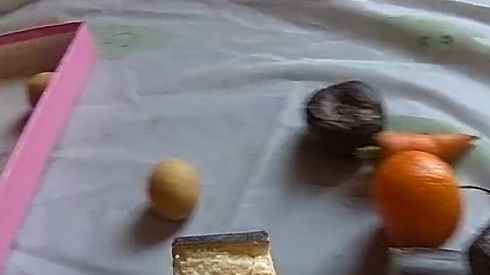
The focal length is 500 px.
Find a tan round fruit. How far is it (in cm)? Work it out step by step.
Location: (175, 183)
Edges: (173, 157), (173, 220)
Apparent span = 220 - 157 = 63 px
Real span ≈ 2.9 cm
Depth = focal length * real span / apparent span = 500 * 2.9 / 63 = 23.0 cm
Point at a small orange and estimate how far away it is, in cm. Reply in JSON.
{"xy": [416, 190], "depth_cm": 18.3}
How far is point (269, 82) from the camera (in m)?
0.296
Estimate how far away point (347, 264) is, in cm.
20.3
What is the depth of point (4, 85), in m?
0.348
